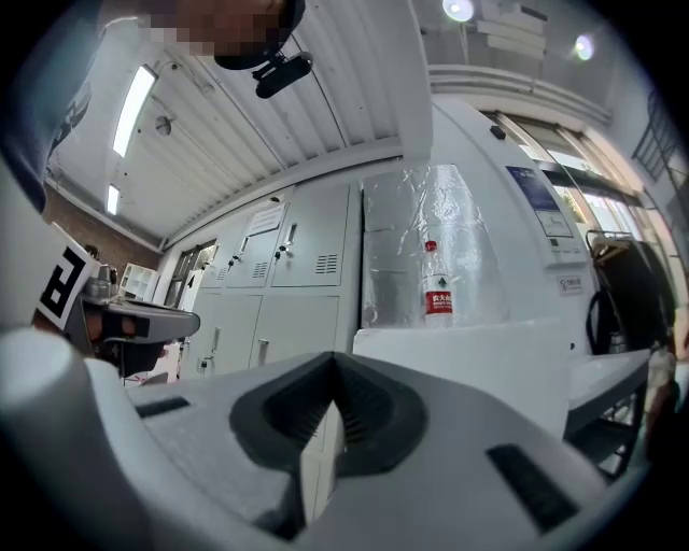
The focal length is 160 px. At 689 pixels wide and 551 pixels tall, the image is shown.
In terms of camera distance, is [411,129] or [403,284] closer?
[403,284]

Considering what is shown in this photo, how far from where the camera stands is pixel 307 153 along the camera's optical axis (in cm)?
143.6

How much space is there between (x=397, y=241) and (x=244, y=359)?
64.8cm

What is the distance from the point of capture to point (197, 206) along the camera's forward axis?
208.9 cm

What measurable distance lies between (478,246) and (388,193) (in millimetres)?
393

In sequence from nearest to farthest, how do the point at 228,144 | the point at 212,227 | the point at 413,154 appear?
the point at 413,154 < the point at 228,144 < the point at 212,227

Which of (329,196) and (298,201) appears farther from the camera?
(298,201)

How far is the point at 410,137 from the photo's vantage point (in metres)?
0.99

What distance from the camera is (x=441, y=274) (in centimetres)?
34.0

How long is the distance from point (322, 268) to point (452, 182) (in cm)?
61.2

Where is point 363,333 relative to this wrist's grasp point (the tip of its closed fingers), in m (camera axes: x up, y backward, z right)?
(-0.069, -0.213, 0.059)

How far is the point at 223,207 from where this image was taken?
1914 mm

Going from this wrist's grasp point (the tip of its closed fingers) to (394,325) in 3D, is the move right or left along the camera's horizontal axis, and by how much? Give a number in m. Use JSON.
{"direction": "right", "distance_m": 0.165}

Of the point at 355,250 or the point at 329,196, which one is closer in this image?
the point at 355,250

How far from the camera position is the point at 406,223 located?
52.8 cm

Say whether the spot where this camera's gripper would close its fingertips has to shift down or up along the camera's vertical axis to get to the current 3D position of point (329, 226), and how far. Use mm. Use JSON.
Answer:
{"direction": "up", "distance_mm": 215}

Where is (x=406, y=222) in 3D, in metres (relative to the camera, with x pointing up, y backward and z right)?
(0.180, -0.530, 0.240)

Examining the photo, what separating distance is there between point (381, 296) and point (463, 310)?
0.767ft

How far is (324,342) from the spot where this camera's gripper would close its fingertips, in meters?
0.32

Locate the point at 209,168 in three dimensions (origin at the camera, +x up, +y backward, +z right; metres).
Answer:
(1.305, -1.486, -1.592)

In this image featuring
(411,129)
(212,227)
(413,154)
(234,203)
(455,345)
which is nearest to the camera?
(455,345)

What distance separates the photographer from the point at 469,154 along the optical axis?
3.195ft

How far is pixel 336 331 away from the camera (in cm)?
39.8

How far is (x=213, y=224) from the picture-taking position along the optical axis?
212.0 centimetres

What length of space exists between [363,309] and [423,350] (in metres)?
0.23

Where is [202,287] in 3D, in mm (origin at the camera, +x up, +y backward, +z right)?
(-79, -740, -740)

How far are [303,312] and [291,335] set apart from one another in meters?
0.07
